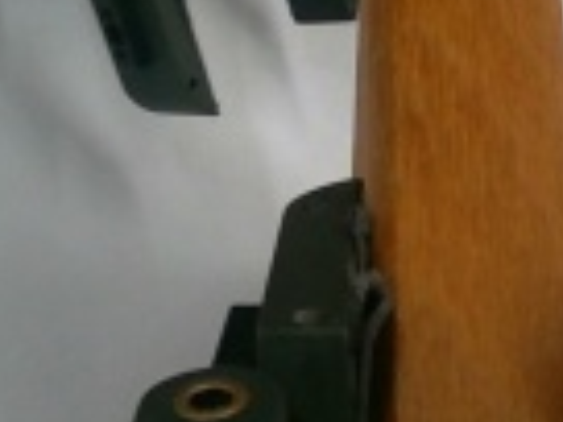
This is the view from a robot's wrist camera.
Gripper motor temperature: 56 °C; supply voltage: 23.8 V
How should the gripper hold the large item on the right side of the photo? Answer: Press flat against its smooth side with a firm, even grip so that it doesn't slip or get scratched.
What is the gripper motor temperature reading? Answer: 56 °C
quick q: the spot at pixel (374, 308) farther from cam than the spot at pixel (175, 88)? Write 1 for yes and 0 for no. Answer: 0
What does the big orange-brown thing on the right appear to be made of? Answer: It seems to be made of wood with a smooth finish, as a grain can be seen on it.
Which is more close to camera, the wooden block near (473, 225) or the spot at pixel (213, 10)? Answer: In the comparison between the wooden block near (473, 225) and the spot at pixel (213, 10), the closer to the camera is the wooden block near (473, 225).
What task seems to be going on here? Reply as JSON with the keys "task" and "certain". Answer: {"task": "gripping or touching a brown item with the dark gripper", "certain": false}
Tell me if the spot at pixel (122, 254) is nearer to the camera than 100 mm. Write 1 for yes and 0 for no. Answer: 0
